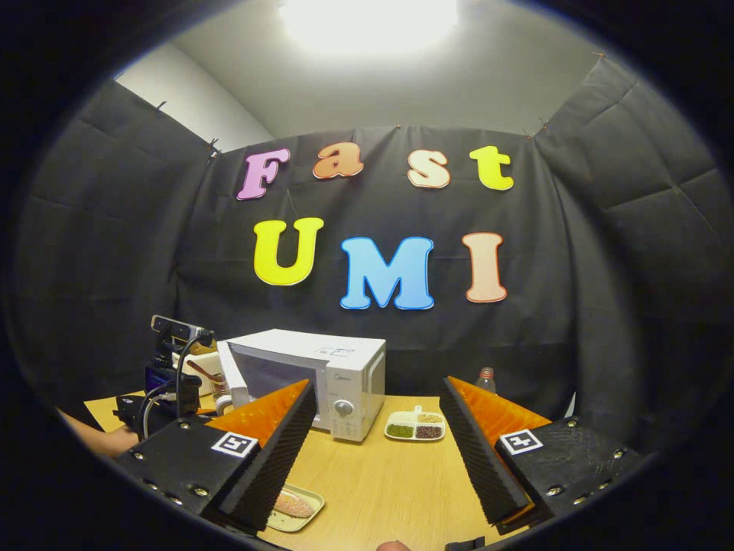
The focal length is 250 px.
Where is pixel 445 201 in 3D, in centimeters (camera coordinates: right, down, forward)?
(31.0, -33.6, 90.5)

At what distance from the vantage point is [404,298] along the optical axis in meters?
0.862

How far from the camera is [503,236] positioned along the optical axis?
832 mm

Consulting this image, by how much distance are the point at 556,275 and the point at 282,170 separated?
1.307 m

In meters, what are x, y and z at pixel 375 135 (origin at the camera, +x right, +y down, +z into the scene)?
(0.036, -0.776, 1.024)

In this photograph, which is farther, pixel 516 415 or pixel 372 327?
pixel 372 327

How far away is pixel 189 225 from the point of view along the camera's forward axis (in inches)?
42.28

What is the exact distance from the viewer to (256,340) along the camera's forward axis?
1.997 feet

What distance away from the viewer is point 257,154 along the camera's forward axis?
1101mm

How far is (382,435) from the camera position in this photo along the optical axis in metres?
0.489

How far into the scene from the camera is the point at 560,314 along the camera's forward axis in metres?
0.692

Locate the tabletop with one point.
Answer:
(375, 482)

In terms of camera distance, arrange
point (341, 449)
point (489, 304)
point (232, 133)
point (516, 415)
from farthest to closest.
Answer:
point (232, 133)
point (489, 304)
point (341, 449)
point (516, 415)

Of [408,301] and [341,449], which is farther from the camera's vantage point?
[408,301]

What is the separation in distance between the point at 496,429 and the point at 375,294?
0.807 m

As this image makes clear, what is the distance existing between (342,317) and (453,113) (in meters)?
2.256

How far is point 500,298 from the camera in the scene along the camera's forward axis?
791mm

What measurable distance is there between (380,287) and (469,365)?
0.463 metres
